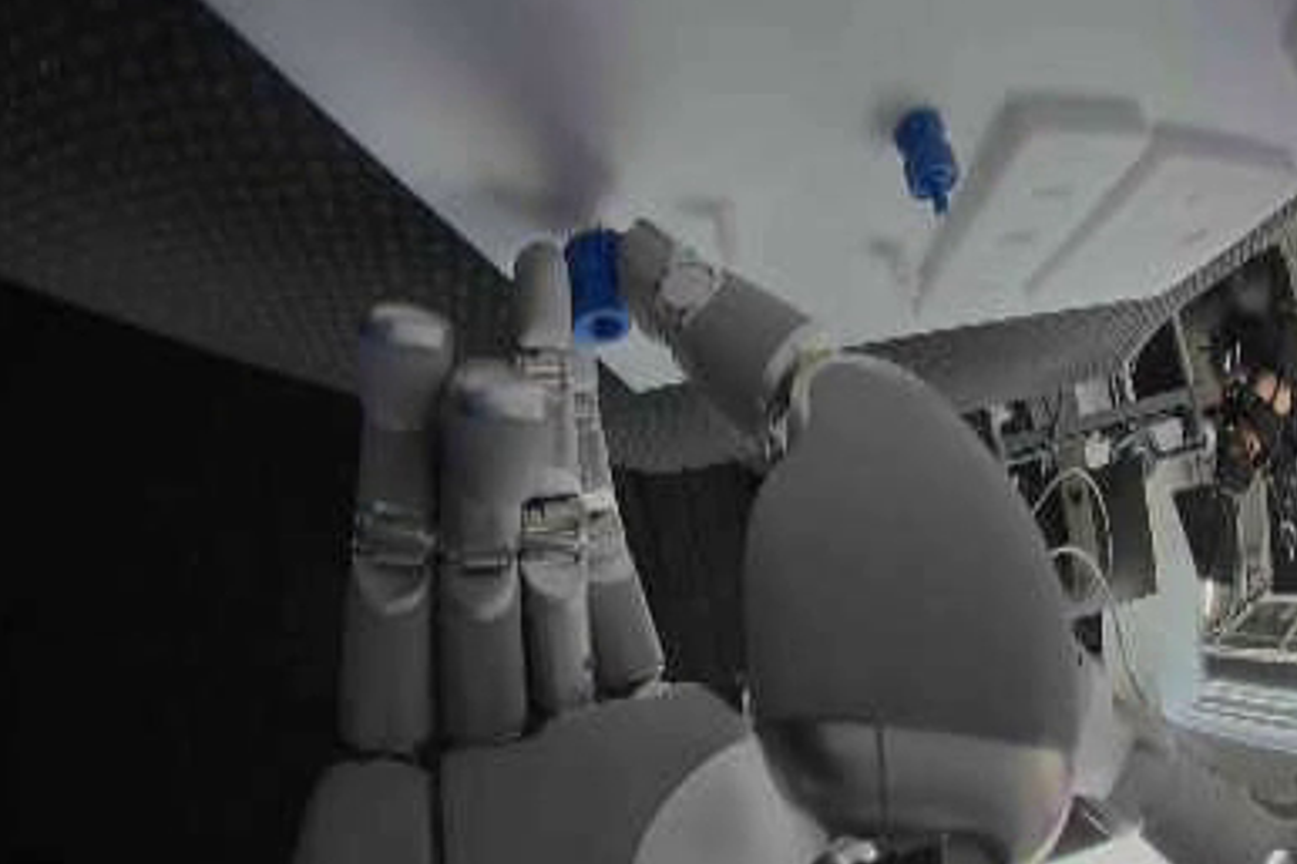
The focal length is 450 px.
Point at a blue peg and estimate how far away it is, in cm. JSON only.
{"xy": [925, 149], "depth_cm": 9.4}
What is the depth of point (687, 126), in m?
0.100
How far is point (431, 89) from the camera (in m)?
0.077
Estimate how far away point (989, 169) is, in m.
0.107
